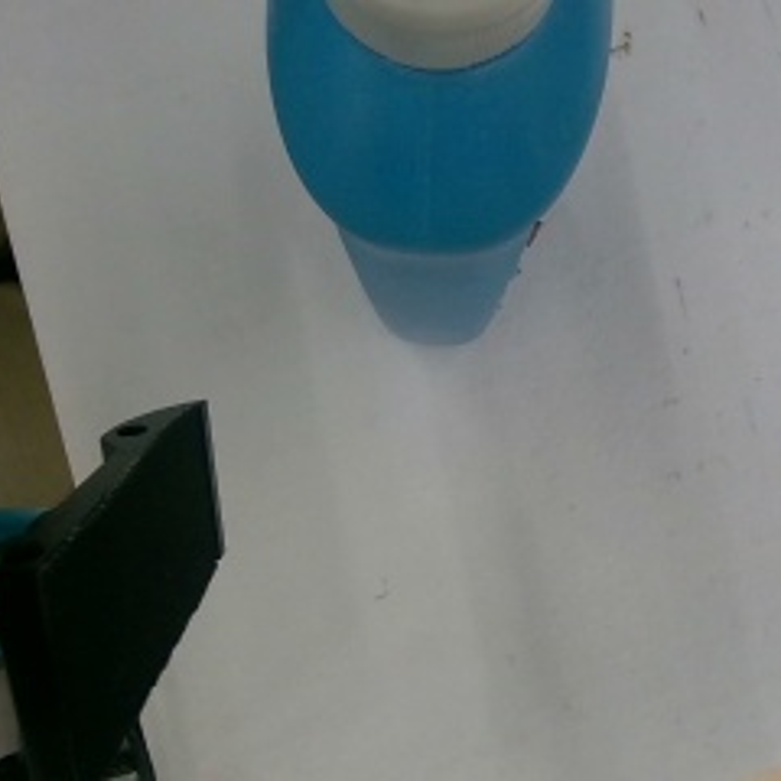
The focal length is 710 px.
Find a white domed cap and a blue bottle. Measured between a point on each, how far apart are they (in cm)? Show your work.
White domed cap: at (431, 34), depth: about 8.5 cm
Blue bottle: at (437, 92), depth: about 9.3 cm
Gap in the image plane: about 0.4 cm
Depth gap = 9.3 - 8.5 = 0.8 cm
Distance = sqrt(gap in the image plane^2 + depth gap^2) = sqrt(0.4^2 + 0.8^2) = 0.9 cm
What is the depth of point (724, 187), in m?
0.265
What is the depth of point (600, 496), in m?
0.261
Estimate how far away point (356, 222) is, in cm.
10.7
